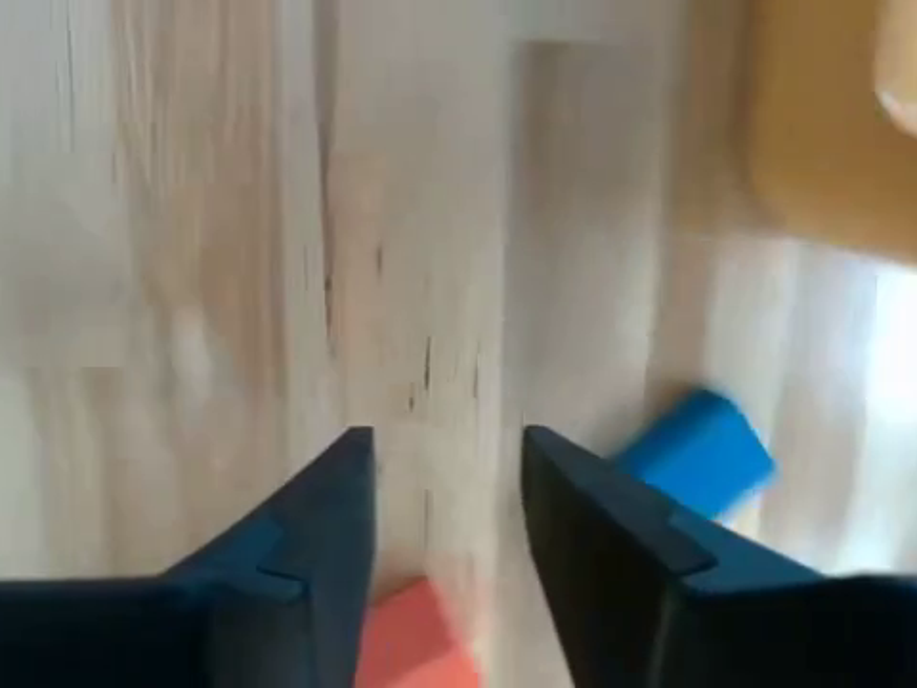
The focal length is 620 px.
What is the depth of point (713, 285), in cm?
17.3
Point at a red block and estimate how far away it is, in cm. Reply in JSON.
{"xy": [415, 641], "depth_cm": 16.2}
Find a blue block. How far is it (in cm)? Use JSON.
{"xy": [698, 455], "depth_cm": 16.8}
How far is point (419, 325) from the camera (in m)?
0.160
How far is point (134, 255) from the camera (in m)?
0.143
